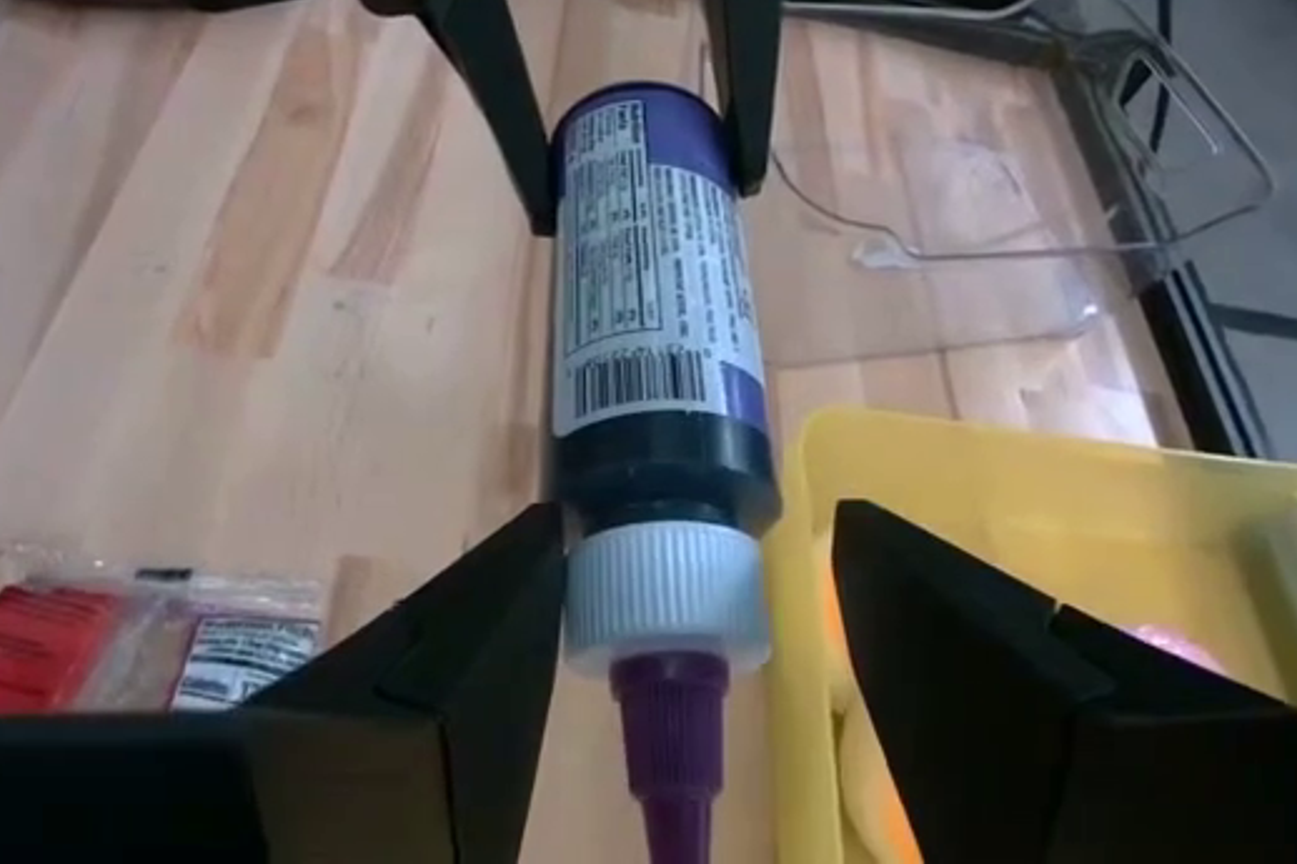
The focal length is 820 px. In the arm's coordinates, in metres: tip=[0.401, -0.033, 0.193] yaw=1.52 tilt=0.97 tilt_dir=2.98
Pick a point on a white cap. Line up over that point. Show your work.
White cap: pixel (664, 587)
Spot straight below the gripper: (721, 546)
Error right in the picture ≈ -0.009 m
Error up in the picture ≈ -0.010 m
Picture right, in the arm's axes = (cos(yaw), sin(yaw)) = (cos(1.52), sin(1.52)) = (0.051, 0.999)
Picture up, in the arm's axes = (-sin(yaw), cos(yaw)) = (-0.999, 0.051)
Move = error right × picture right + error up × picture up = -0.009 × (0.051, 0.999) + (-0.010) × (-0.999, 0.051) = (0.010, -0.010) m
Target = tip + move = (0.401, -0.033) + (0.010, -0.010) = (0.411, -0.043) m
Length of the move = √(0.010² + (-0.010)²) = 0.014 m
Lined up to begin with (within 0.02 m)? 0.014 < 0.02, so yes
